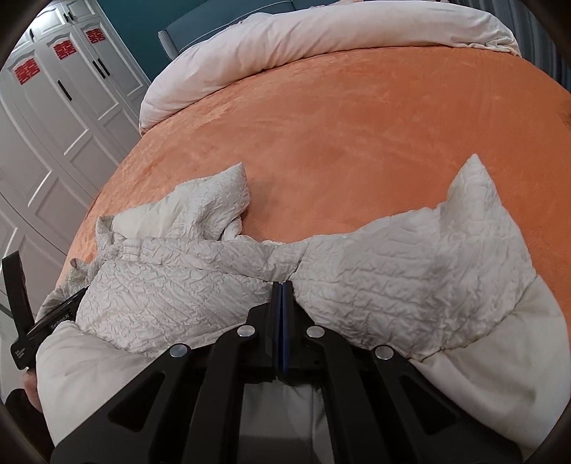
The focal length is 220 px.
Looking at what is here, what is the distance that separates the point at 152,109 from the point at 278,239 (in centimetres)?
93.9

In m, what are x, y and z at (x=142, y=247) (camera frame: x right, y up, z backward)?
(-0.123, -0.013, -0.160)

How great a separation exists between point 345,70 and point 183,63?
2.113ft

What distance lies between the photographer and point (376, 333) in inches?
3.27

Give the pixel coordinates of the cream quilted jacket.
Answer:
[393, 275]

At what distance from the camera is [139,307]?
119 mm

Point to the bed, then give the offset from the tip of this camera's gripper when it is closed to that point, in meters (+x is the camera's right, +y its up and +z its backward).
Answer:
(357,125), offset (0.077, 0.153, -0.083)

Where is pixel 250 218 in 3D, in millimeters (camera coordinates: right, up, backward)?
(-31, 11, -192)

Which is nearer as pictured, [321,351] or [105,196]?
[321,351]

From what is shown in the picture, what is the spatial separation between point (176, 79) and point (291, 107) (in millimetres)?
656

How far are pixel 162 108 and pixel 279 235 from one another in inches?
35.22

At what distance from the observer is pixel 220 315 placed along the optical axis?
0.374 feet

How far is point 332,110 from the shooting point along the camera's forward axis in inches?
9.94

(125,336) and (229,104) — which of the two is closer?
(125,336)

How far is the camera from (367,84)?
0.273 m

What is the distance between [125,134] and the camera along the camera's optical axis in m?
1.208

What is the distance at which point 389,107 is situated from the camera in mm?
214

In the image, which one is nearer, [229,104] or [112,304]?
[112,304]

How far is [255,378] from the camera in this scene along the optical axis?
6.5cm
